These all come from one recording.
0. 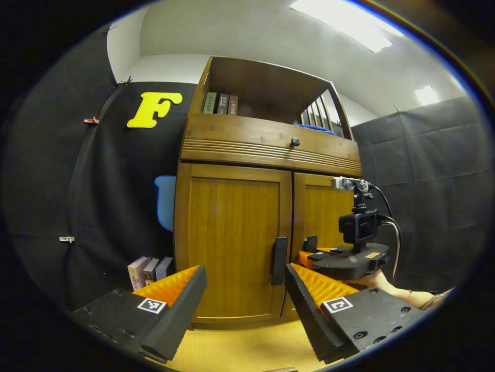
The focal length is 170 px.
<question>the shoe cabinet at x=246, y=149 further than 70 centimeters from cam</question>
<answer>No</answer>
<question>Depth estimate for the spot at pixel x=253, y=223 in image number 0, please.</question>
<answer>Around 37.7 centimeters.</answer>
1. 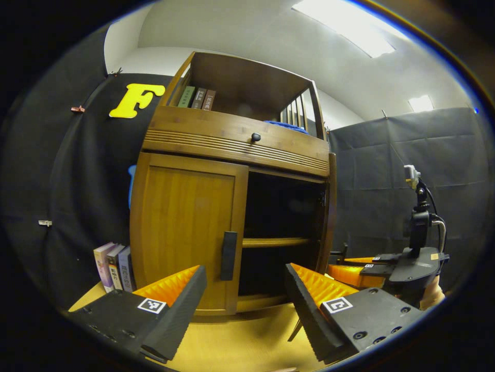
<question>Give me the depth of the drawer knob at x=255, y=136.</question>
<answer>Roughly 41.7 centimeters.</answer>
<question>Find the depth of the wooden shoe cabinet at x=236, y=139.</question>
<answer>It's 41.6 centimeters away.</answer>
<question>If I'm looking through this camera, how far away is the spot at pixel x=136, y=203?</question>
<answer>The spot at pixel x=136, y=203 sits about 31.2 centimeters away.</answer>
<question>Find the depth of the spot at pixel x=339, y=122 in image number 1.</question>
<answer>About 169.1 centimeters from the camera.</answer>
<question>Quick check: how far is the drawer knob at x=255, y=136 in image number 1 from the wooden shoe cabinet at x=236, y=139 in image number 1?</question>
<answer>5.4 centimeters</answer>
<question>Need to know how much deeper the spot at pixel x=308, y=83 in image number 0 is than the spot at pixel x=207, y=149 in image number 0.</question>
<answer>The spot at pixel x=308, y=83 in image number 0 is farther by 27.0 centimeters.</answer>
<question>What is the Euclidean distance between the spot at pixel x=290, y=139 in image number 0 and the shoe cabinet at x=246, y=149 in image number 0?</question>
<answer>approx 12.6 centimeters</answer>
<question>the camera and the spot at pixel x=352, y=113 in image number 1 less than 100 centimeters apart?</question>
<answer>No</answer>
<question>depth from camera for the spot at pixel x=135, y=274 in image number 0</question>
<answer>Depth: 35.7 centimeters.</answer>
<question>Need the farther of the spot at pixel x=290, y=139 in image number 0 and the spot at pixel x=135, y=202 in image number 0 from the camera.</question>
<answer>The spot at pixel x=135, y=202 in image number 0 is the more distant one.</answer>
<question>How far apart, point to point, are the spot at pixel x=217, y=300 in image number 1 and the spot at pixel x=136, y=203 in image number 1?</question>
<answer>That's roughly 36.3 centimeters.</answer>
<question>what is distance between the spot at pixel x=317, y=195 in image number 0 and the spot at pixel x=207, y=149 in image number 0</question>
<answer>roughly 31.9 centimeters</answer>
